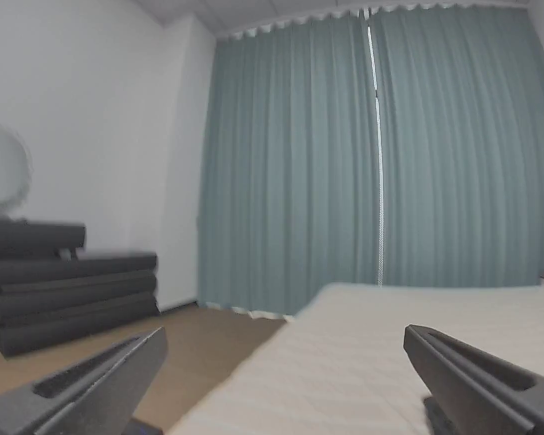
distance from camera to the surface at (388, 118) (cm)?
184.3 cm, roughly.
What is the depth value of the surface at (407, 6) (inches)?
Looks like 71.1 in.
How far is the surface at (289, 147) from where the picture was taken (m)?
Approximately 2.169 m.
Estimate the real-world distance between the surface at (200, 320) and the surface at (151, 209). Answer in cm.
That's roughly 100.7 cm.
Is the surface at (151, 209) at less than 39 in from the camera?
no
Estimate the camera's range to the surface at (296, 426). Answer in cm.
The depth is 37.4 cm.
